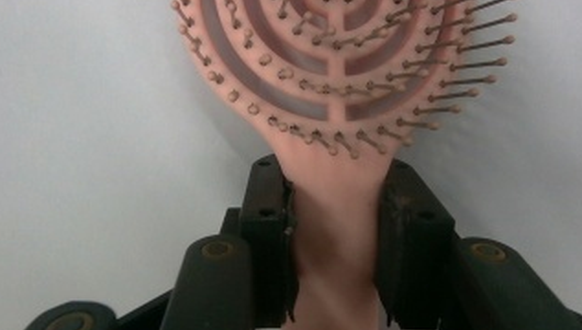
### Given 170 millimetres, is point <538, 169> nearer the camera than that? Answer in JSON.
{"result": true}

### Point <105, 61> is how far from the camera (millimeters)? Answer in JSON.
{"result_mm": 101}

### From point <6, 286>, how far is the hairbrush at <342, 57> (millimeters)? Answer in JSON.
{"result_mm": 111}

### what's the real distance point <527, 200> to point <6, 305>
[millimeters] Answer in JSON.
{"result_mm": 152}

### Which lies at a shorter distance from the camera: point <391, 112> or point <6, 305>? Answer in JSON.
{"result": "point <391, 112>"}

### Which has the larger depth value, the hairbrush at <342, 57> or point <527, 200>? Answer in JSON.
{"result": "point <527, 200>"}

### Check whether the distance from the camera to point <375, 329> exceeds 50 millimetres. Answer in JSON.
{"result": true}

